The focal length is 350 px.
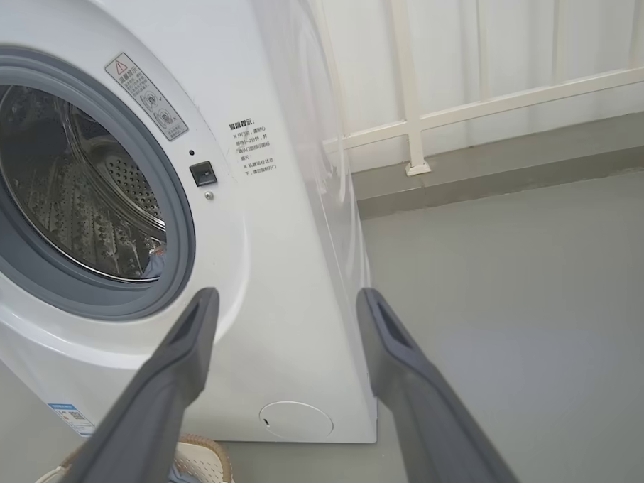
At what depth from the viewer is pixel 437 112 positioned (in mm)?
953

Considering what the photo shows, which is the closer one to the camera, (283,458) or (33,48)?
(33,48)

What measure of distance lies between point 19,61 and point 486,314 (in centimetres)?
72.6

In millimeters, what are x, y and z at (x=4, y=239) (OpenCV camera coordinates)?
(-411, -3, 396)

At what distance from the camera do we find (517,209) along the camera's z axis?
0.867 meters

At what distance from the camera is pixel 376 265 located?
0.830 m

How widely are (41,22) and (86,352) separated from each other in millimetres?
408

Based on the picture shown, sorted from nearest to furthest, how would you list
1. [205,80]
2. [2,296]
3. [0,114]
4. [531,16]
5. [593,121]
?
[205,80] → [0,114] → [2,296] → [531,16] → [593,121]

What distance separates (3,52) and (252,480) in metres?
0.592

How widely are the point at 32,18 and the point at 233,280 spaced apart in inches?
11.20

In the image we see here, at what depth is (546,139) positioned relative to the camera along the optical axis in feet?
3.224

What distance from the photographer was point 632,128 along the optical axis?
3.013 ft

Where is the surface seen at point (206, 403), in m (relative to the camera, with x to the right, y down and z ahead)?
(-0.162, 0.229, 0.473)

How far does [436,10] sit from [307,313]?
2.691 feet

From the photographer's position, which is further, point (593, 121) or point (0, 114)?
point (593, 121)

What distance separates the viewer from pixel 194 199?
1.045 feet

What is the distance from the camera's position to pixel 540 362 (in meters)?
0.547

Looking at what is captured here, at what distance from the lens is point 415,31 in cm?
85.0

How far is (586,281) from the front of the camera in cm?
65.1

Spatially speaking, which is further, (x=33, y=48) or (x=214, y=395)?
(x=214, y=395)

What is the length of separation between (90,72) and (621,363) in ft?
2.376

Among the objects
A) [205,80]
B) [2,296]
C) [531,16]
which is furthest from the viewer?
[531,16]

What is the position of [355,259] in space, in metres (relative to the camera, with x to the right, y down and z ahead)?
(0.050, 0.026, 0.528)
